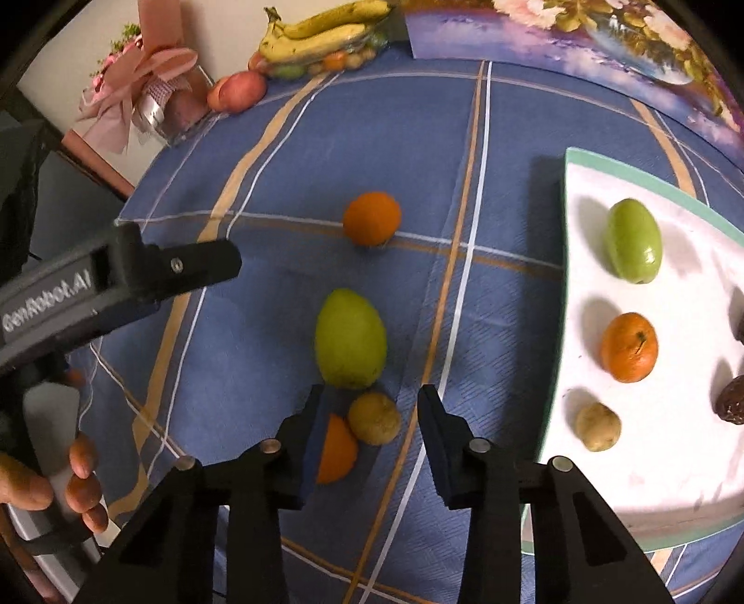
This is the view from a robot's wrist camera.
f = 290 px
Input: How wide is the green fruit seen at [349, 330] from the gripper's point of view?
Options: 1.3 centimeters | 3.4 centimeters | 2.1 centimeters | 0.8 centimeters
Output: 3.4 centimeters
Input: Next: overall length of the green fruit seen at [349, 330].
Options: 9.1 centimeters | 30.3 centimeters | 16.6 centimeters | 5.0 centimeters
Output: 5.0 centimeters
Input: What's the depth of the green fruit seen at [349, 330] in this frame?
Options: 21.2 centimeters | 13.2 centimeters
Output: 13.2 centimeters
